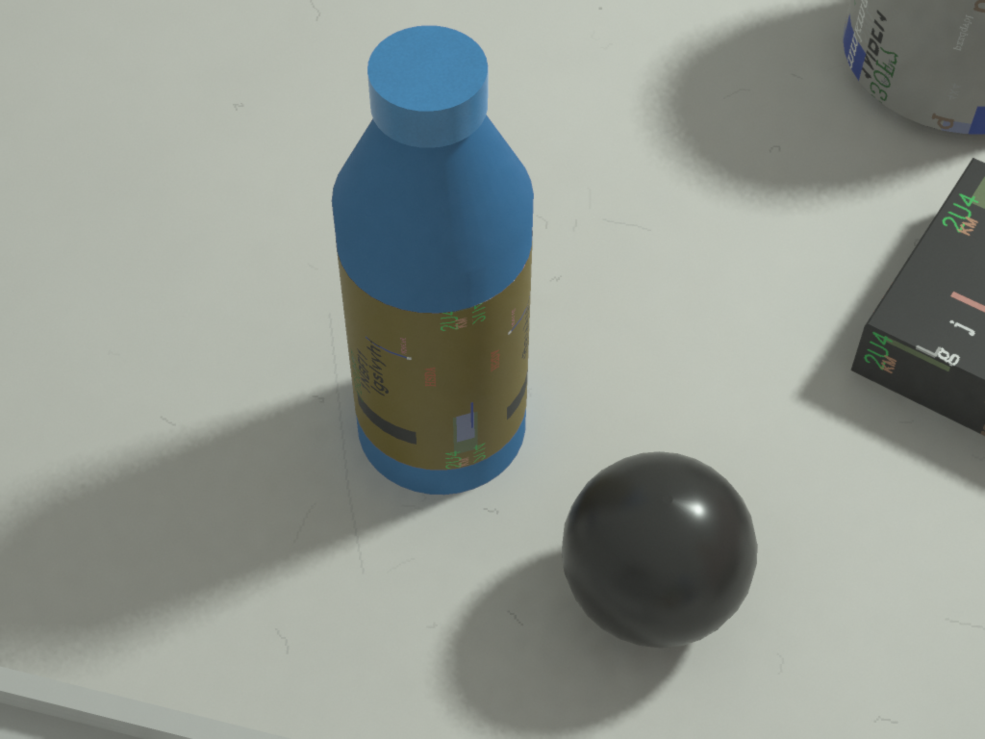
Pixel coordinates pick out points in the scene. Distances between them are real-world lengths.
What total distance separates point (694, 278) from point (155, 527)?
202mm

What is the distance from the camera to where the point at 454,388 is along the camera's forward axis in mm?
481

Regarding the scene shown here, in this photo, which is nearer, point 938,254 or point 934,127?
point 938,254

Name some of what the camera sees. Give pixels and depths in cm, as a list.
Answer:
- ball [659, 549]: 45.7 cm

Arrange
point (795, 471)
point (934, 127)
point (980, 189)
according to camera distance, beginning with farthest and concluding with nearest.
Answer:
point (934, 127) > point (980, 189) > point (795, 471)

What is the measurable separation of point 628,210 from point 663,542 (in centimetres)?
17.5

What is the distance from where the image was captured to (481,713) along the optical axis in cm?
48.6

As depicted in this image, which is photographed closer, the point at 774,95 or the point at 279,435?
the point at 279,435

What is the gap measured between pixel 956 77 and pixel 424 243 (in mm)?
251

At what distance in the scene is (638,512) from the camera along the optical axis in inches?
18.15

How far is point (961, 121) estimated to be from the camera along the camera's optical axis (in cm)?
60.7

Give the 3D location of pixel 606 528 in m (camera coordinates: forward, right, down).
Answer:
(0.464, 0.032, 0.044)

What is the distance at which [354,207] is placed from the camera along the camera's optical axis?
43.9cm

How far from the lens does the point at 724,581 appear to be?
46.3 cm

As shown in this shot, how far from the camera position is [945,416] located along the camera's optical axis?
21.46 inches

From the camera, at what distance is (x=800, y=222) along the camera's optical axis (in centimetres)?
59.4

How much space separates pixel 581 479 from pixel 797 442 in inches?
2.84

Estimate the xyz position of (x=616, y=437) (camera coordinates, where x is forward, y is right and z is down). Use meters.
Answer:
(0.541, 0.040, 0.022)
